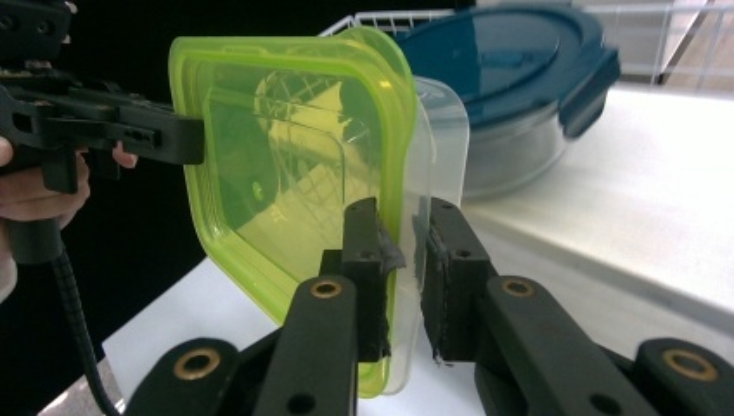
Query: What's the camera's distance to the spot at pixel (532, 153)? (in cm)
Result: 20.1 centimeters.
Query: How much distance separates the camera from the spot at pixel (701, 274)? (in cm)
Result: 15.7 centimeters.
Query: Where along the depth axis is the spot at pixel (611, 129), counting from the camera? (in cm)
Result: 23.4 centimeters.
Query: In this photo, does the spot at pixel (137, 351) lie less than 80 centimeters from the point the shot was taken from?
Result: Yes.
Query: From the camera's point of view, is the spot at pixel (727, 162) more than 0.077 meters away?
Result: Yes.
